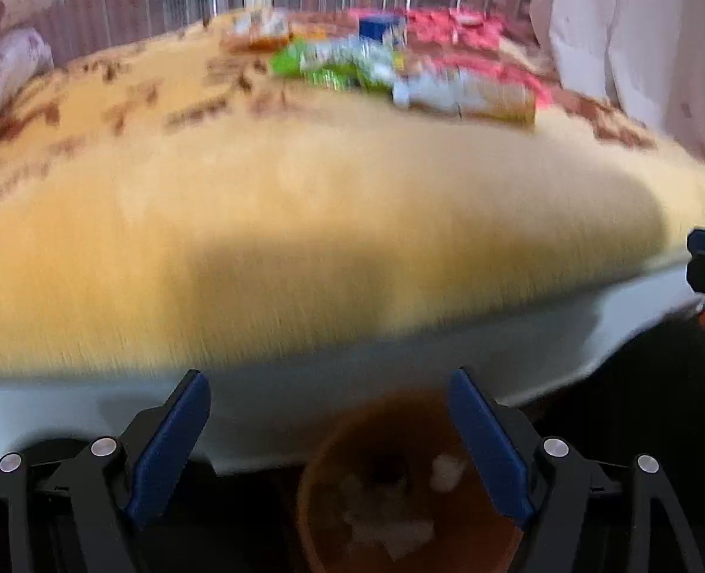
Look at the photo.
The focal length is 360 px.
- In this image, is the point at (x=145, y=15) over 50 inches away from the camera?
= no
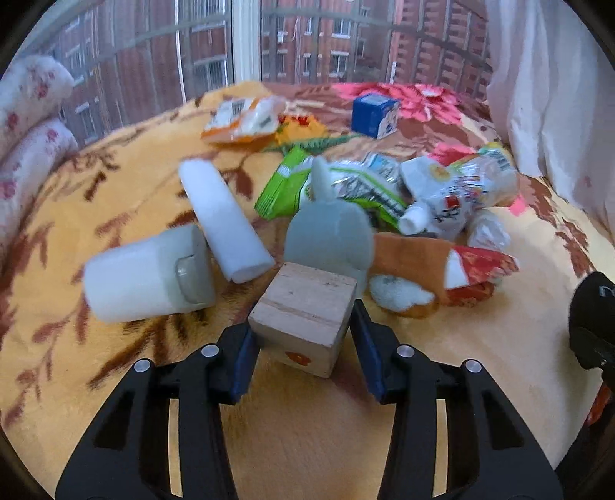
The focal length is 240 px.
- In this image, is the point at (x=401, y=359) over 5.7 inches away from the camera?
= no
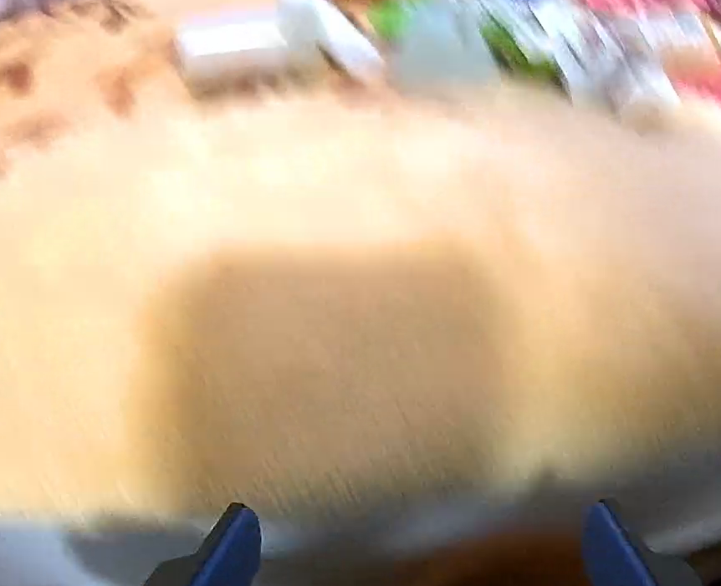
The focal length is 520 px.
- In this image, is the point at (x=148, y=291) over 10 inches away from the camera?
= no
